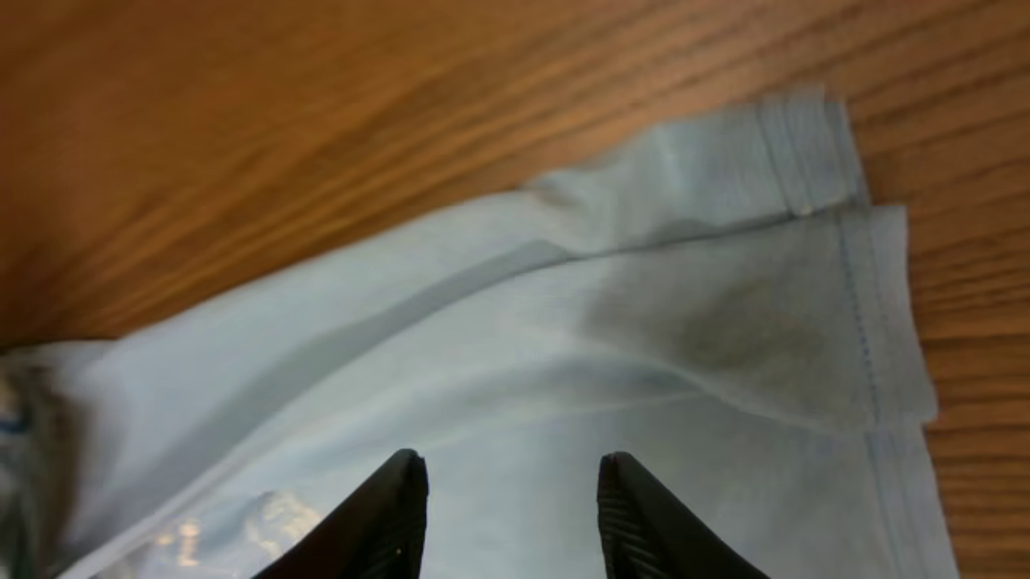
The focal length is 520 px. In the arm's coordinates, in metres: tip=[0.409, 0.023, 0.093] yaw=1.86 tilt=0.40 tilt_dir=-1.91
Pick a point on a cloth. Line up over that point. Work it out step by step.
Cloth: at (646, 307)
Going straight down, the gripper lands at: (601, 337)
Offset right in the image ≈ 0.015 m
Offset up in the image ≈ 0.011 m
Image right, in the arm's axes = (cos(yaw), sin(yaw)) = (cos(1.86), sin(1.86)) = (-0.285, 0.958)
Image up, in the arm's axes = (-sin(yaw), cos(yaw)) = (-0.958, -0.285)
Move = offset right × image right + offset up × image up = 0.015 × (-0.285, 0.958) + 0.011 × (-0.958, -0.285) = (-0.015, 0.011) m
New position = tip + move = (0.409, 0.023) + (-0.015, 0.011) = (0.394, 0.034) m
Distance to move = √((-0.015)² + 0.011²) = 0.019 m
Already lined up (within 0.02 m)? 0.019 < 0.02, so yes
